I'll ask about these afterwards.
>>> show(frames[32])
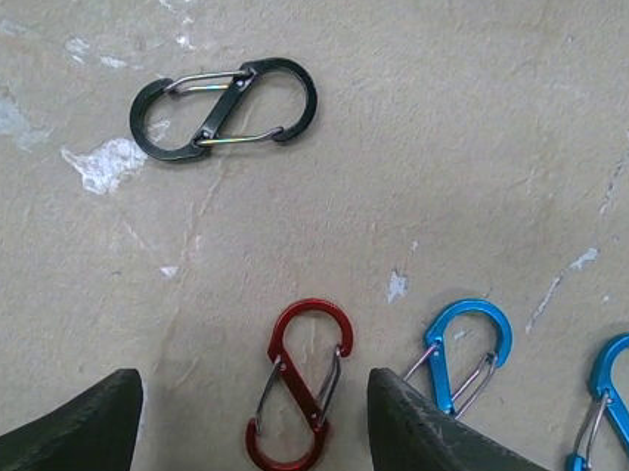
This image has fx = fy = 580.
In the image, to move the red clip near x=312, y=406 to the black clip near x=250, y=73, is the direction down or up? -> up
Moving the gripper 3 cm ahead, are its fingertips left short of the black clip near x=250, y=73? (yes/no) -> yes
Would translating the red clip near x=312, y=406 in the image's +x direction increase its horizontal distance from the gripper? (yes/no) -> yes
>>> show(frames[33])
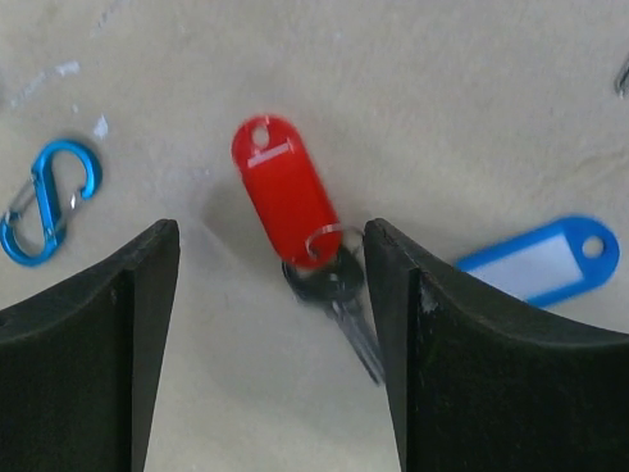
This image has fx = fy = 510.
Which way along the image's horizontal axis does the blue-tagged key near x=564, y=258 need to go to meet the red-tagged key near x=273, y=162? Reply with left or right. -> left
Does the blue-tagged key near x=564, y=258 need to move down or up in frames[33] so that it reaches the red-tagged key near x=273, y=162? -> up
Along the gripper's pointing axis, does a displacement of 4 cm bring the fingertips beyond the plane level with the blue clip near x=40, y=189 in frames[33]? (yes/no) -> yes
